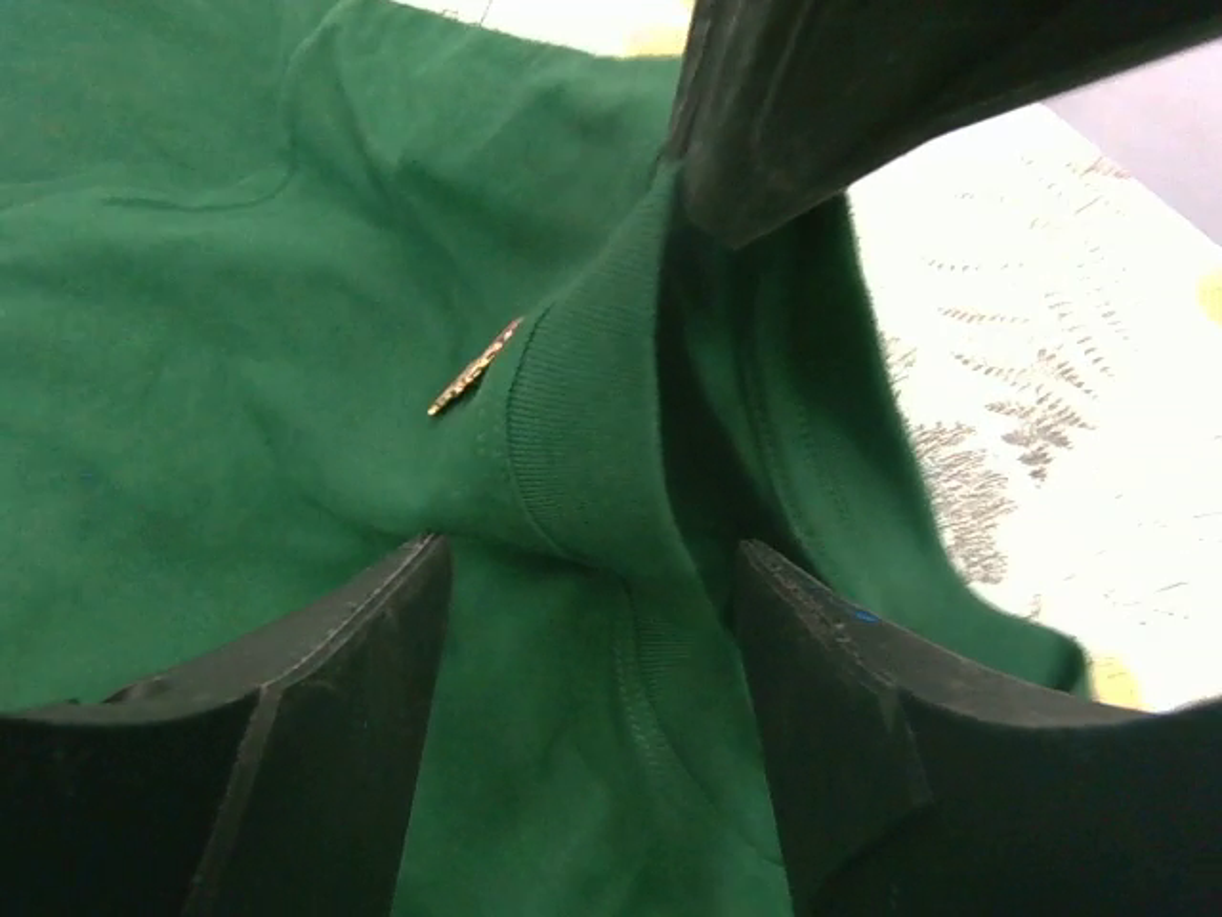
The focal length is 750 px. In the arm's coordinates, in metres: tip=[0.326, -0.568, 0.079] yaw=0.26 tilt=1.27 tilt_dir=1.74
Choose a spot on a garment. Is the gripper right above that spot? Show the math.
Garment: at (277, 211)
Going straight down, the gripper lands at: (589, 556)
Gap right in the picture: about -0.077 m
Gap up in the picture: about 0.095 m
Picture right, in the arm's axes = (cos(yaw), sin(yaw)) = (cos(0.26), sin(0.26)) = (0.966, 0.257)
Picture up, in the arm's axes = (-sin(yaw), cos(yaw)) = (-0.257, 0.966)
Move = gap right * picture right + gap up * picture up = -0.077 * (0.966, 0.257) + 0.095 * (-0.257, 0.966) = (-0.099, 0.072) m
Goal = tip + move = (0.326, -0.568) + (-0.099, 0.072) = (0.227, -0.496) m
Length of the move = sqrt((-0.099)^2 + 0.072^2) = 0.122 m
Lined up (within 0.02 m)? 0.122 >= 0.02, so no
